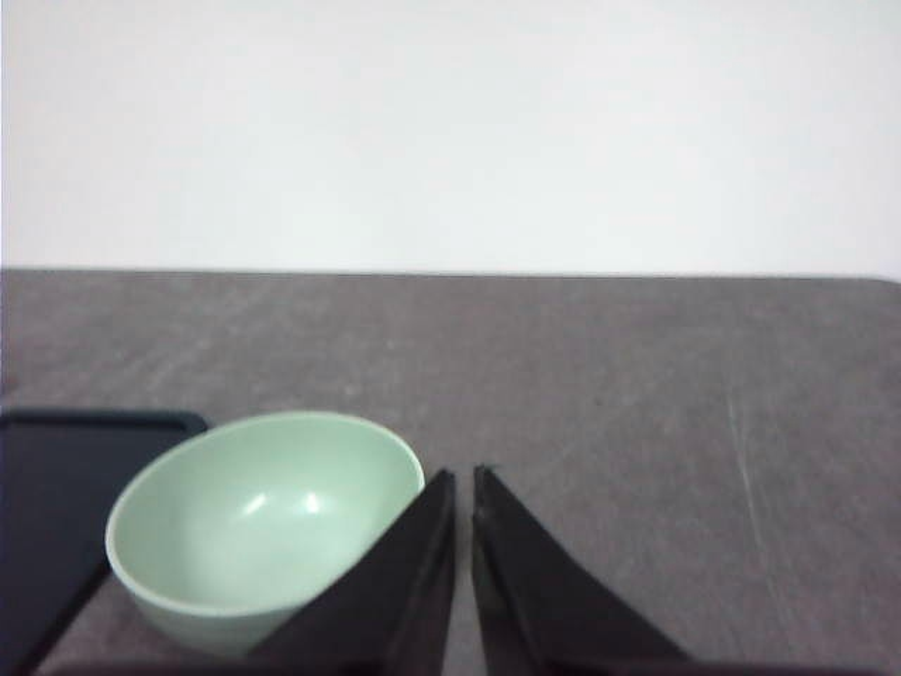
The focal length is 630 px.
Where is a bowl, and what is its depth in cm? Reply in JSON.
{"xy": [245, 520], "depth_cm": 34.7}
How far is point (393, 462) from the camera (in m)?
0.332
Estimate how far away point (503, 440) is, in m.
0.425
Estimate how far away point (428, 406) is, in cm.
46.7
